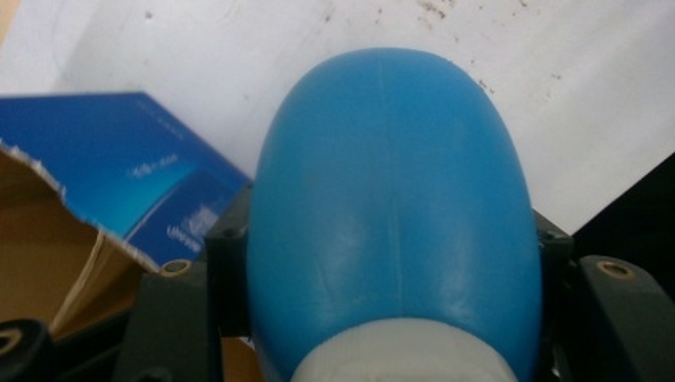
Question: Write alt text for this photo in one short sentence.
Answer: A blue bottle with a white cap sits between black gripper jaws, with a torn cardboard piece on the left.

Question: When you look at this picture and think about how far things are from the camera, which would you say is nearer, the point at (499, 212) or the point at (201, 194)?
Answer: the point at (499, 212)

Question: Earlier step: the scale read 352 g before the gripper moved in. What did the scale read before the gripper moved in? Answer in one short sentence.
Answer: The scale read 352 g.

Question: What is the direct line distance between the bottle at pixel (389, 207) and the point at (573, 280)? I need it in meters.
Answer: about 0.043 meters

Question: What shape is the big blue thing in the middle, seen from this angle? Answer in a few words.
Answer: A smooth, rounded oval

Question: In this picture, how far from the camera is the bottle at pixel (389, 207)? I need it in meters.
Answer: about 0.068 meters

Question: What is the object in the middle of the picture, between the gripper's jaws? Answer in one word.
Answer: Bottle

